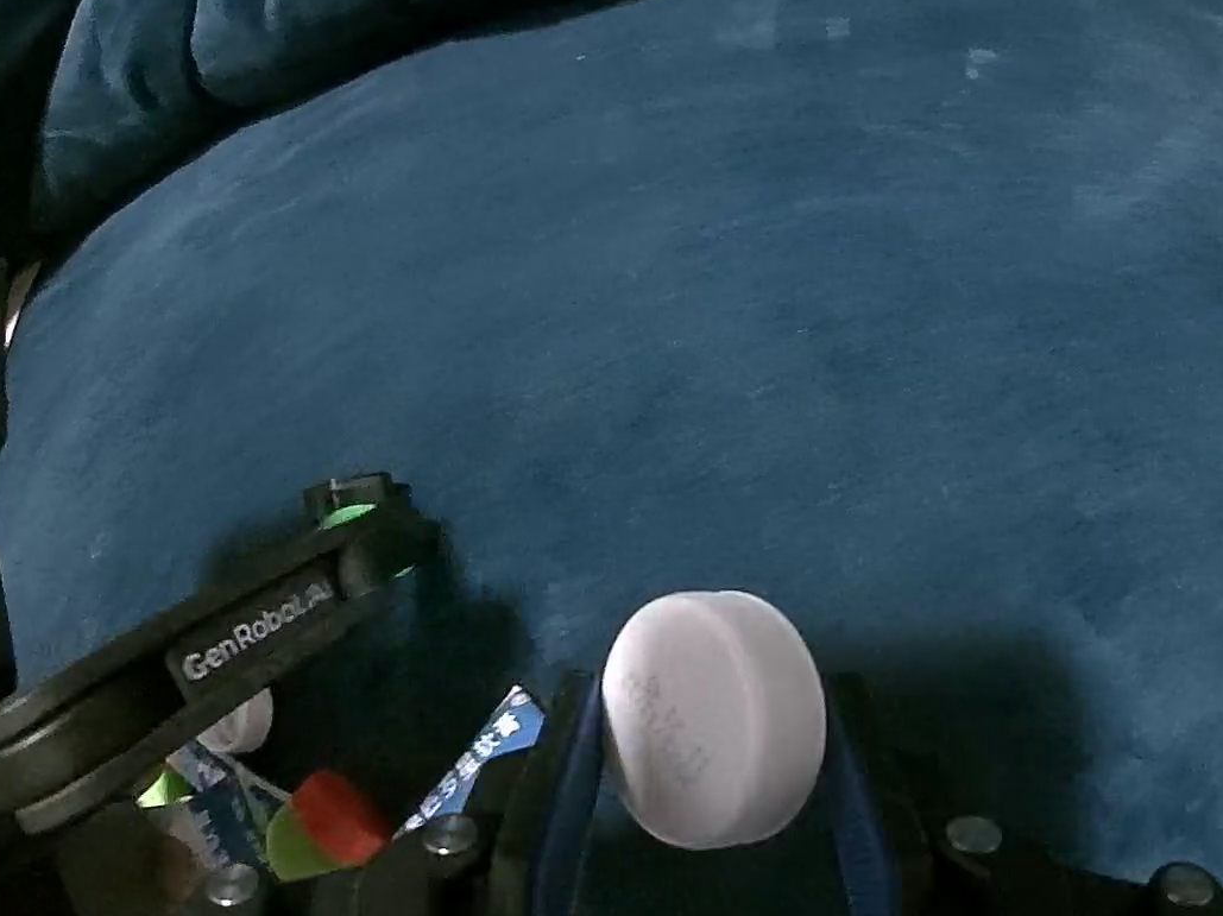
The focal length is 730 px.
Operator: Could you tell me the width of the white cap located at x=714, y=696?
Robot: 3.3 centimeters
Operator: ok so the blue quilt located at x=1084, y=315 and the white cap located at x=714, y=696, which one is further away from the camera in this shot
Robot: the blue quilt
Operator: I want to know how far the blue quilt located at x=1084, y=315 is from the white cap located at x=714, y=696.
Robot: 16.8 centimeters
